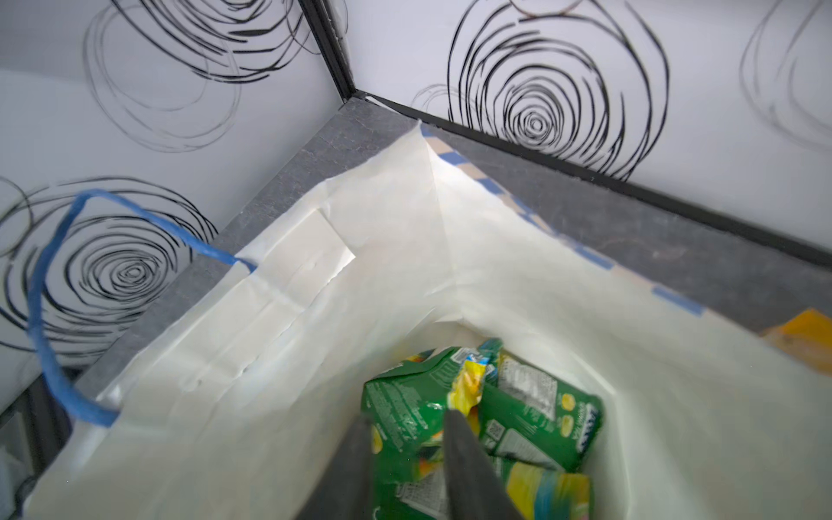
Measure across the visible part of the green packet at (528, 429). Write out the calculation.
True size ≈ 8.1 cm
Endpoints: (515, 458), (554, 377)
Size in the image = √((554 - 515)² + (458 - 377)²) = 90 px
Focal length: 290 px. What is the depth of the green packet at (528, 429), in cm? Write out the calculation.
Distance from the camera = focal length · true size / size in the image = 290 · 8.1 / 90 = 26.1 cm
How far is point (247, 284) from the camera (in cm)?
13.9
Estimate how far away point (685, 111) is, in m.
0.323
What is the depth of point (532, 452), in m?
0.253
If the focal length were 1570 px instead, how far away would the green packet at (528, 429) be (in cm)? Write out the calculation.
Distance from the camera = focal length · true size / size in the image = 1570 · 8.1 / 90 = 141.3 cm
